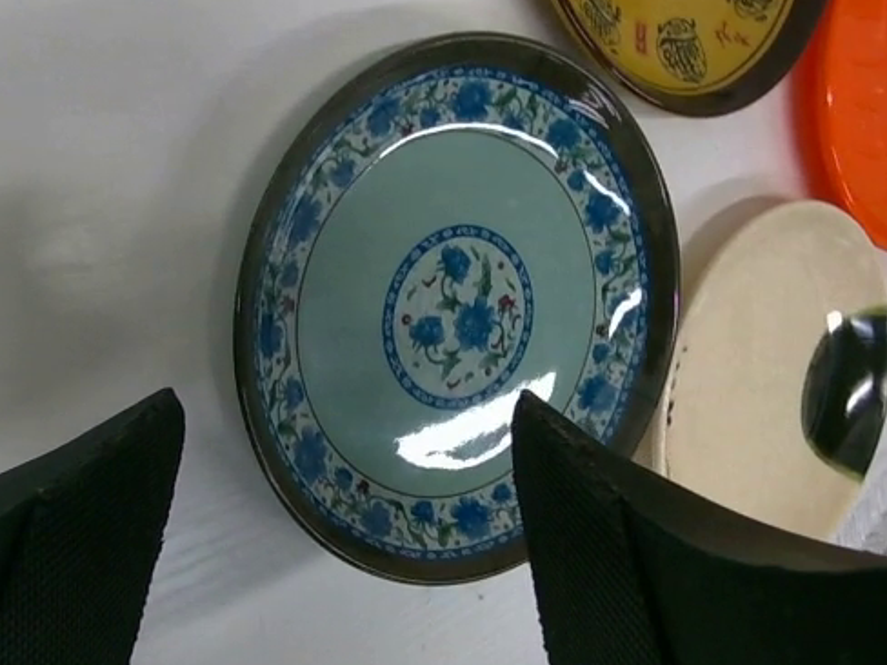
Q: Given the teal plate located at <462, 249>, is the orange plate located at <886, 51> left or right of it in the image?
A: Right.
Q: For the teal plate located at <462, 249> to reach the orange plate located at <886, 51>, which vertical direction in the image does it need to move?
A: Up.
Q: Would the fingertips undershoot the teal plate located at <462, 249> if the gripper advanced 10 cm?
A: No.
